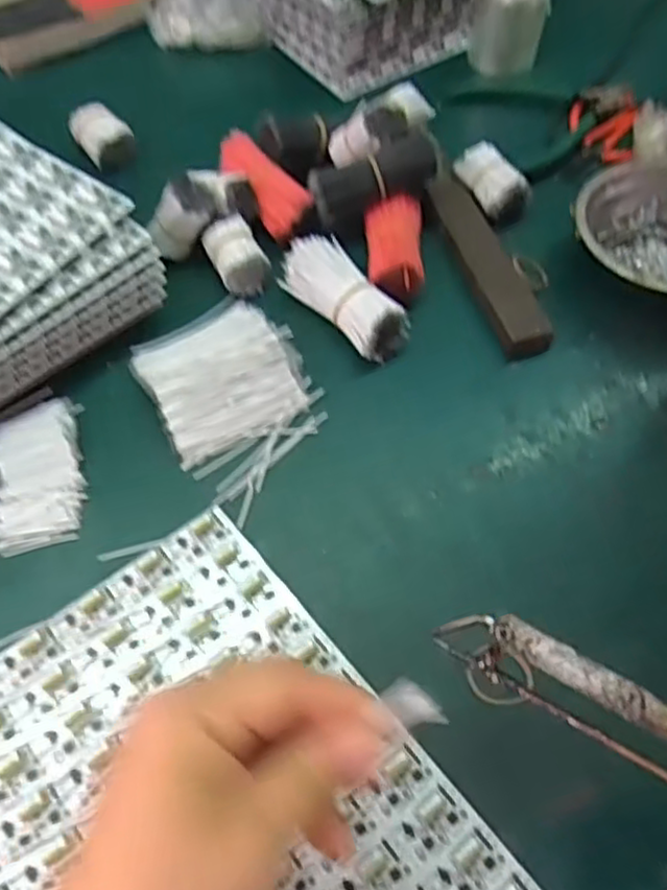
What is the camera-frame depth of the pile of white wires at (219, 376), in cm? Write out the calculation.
Edges: (158, 413), (292, 346)
Physical size across the line of sight ≈ 9.3 cm
Size in pixels = √((292 − 158)² + (413 − 346)²) = 150 px
Focal length ≈ 730 px
Distance = focal length × physical size / size in pixels = 730 × 9.3 / 150 = 45.3 cm
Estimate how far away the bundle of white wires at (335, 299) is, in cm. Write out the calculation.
Edges: (290, 247), (405, 345)
Physical size across the line of sight ≈ 9.8 cm
Size in pixels = √((405 − 290)² + (345 − 247)²) = 151 px
Distance = focal length × physical size / size in pixels = 730 × 9.8 / 151 = 47.4 cm
